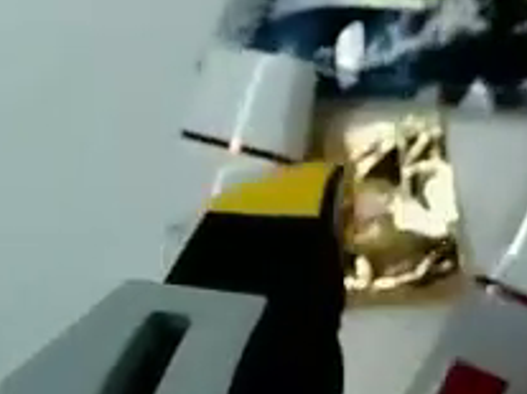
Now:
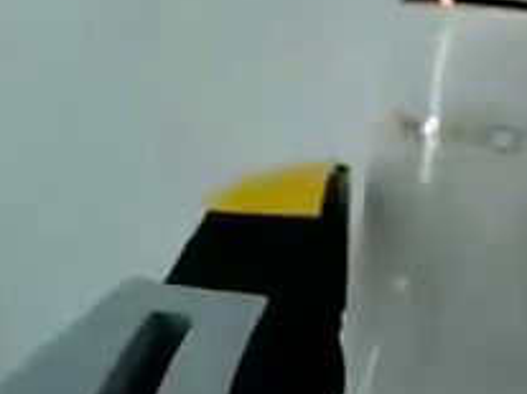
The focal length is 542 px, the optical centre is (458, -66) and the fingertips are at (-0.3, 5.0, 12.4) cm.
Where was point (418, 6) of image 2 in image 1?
[193, 142]
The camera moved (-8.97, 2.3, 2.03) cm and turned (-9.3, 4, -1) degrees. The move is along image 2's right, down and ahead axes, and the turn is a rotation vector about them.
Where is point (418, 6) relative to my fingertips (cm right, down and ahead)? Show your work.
Match in image 1: (193, 142)
Lens distortion: too large to triangulate
Depth by eye ≈ 13.0 cm
Right of the camera = (x - centre x) · depth / focal length = (418 - 458) · 13.0 / 542 = -1.0 cm
Down from the camera = (y - centre y) · depth / focal length = (6 - (-66)) · 13.0 / 542 = 1.7 cm
From the fingertips = (right, down, depth) - fingertips = (-1.0, 1.7, 13.0) - (-0.3, 5.0, 12.4) = (-0.7, -3.3, 0.6) cm
Between the fingers? no
